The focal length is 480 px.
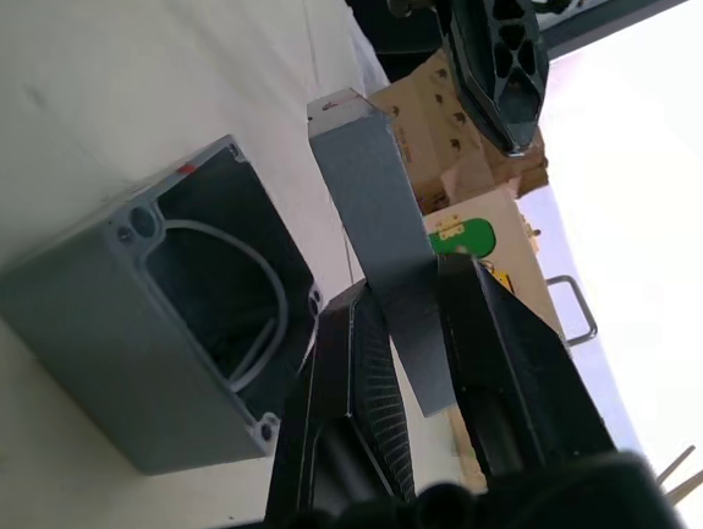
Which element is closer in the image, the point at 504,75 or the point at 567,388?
the point at 567,388

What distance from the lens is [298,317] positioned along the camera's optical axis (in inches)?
6.34

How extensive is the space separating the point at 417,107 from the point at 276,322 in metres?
0.441

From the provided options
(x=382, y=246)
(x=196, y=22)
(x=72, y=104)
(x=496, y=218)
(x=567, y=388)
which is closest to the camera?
(x=567, y=388)

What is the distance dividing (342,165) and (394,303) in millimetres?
31

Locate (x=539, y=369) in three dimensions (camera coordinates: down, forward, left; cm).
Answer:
(1.4, 6.3, -2.5)

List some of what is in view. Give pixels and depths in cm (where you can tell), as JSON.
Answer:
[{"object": "lid", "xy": [374, 201], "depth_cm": 9.0}, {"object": "open box", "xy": [186, 299]}]

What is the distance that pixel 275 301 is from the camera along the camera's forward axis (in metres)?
0.166

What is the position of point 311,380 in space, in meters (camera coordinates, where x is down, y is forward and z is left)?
(0.017, 0.072, 0.006)

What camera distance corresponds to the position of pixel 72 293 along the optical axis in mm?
100

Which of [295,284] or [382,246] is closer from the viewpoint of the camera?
[382,246]

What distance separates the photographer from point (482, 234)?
486 millimetres

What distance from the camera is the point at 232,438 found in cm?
11.8

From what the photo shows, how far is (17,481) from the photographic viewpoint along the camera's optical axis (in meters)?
0.097

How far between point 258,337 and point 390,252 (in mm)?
74

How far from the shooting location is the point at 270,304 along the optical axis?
0.165m

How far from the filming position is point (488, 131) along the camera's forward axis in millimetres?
160

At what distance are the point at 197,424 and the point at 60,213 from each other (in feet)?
0.211
